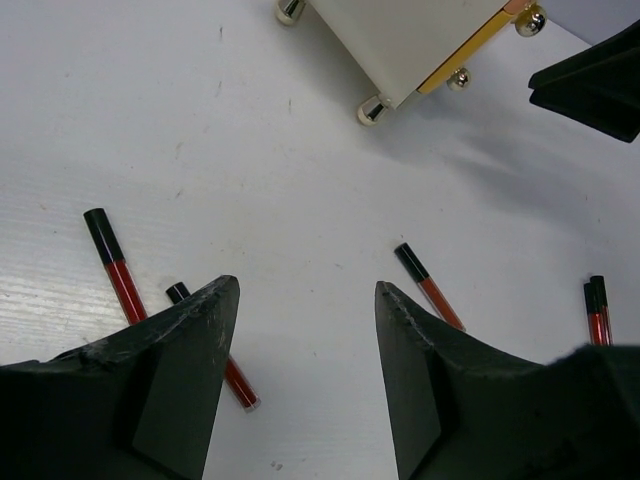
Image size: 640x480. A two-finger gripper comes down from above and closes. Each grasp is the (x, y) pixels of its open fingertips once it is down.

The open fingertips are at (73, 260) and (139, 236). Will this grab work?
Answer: Yes

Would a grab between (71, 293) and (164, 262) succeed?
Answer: Yes

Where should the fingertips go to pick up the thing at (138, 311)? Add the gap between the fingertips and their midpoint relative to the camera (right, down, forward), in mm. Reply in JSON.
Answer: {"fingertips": [[94, 203], [138, 326]], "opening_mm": 89, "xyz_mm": [-137, 14, 262]}

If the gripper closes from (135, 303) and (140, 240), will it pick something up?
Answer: No

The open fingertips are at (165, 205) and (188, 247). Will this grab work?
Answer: No

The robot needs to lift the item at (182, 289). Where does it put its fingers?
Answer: [[164, 272], [187, 308]]

